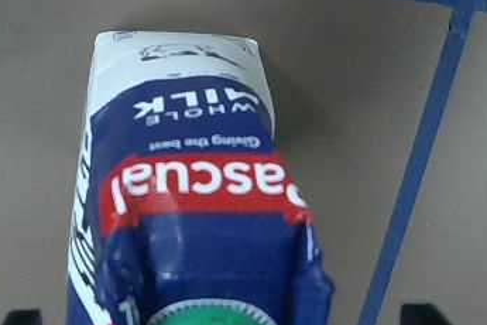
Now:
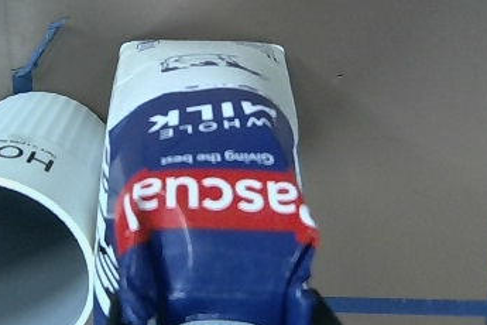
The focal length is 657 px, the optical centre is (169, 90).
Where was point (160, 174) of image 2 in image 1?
moved
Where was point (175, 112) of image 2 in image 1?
moved
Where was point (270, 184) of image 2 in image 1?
moved
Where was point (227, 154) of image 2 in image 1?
moved
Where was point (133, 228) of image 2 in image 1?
moved
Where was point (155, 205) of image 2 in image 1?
moved
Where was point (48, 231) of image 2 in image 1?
out of view
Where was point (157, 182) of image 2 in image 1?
moved
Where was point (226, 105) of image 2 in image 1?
moved
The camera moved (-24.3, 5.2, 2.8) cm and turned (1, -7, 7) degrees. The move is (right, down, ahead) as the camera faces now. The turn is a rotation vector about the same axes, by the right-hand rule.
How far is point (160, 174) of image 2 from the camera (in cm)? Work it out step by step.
Match in image 1: it moved, so can't triangulate
Depth by eye: about 17.9 cm
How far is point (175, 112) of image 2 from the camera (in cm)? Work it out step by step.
Match in image 1: it moved, so can't triangulate
Depth by eye: about 20.9 cm
